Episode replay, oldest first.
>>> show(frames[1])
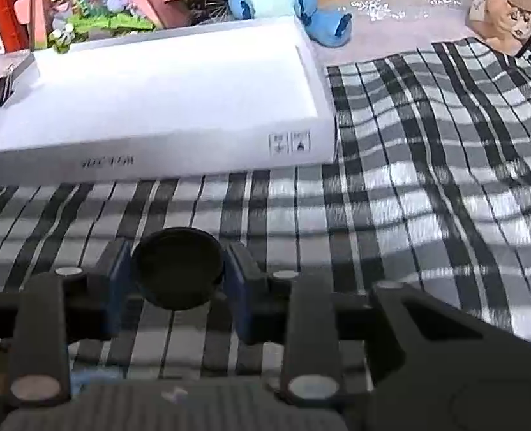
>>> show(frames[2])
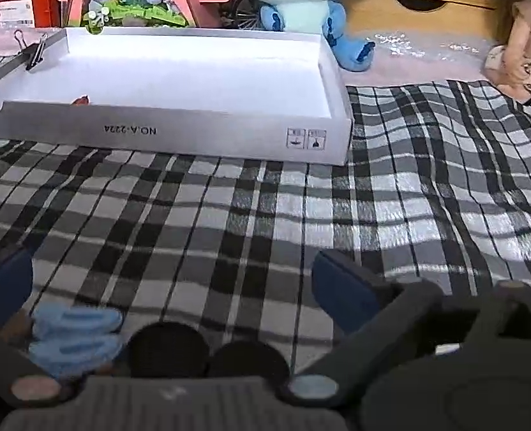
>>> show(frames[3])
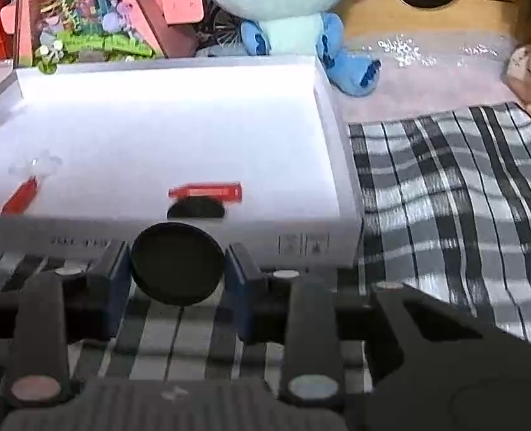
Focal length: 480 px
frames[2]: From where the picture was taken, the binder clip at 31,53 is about forty-one centimetres away.
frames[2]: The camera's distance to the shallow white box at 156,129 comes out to thirty-one centimetres.
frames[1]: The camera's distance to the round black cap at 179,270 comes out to fifteen centimetres.
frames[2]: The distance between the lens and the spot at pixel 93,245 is twenty-four centimetres.
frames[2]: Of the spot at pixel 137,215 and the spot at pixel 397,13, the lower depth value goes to the spot at pixel 137,215.
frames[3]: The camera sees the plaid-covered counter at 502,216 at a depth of twenty-eight centimetres.
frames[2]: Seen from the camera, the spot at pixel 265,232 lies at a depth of twenty-six centimetres.
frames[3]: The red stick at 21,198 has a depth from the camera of twenty-nine centimetres.
